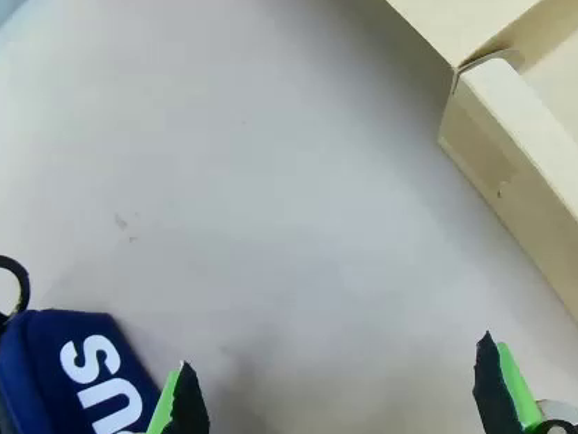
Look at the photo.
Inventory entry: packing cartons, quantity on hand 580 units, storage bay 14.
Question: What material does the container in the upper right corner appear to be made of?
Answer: It appears to be made of cardboard.

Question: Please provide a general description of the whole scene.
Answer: The photo shows a pale, mostly empty surface with a beige open box in the upper right corner and a dark blue item in the lower left corner. Two black and green gripper fingers extend into view along the bottom edge.

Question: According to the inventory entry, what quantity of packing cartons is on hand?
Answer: The quantity on hand is 580 units.

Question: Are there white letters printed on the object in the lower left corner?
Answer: Yes, white letters are printed on that object.

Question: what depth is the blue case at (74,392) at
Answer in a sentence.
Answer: Relative to the camera, the blue case at (74,392) sits at a depth of 0.203 m.

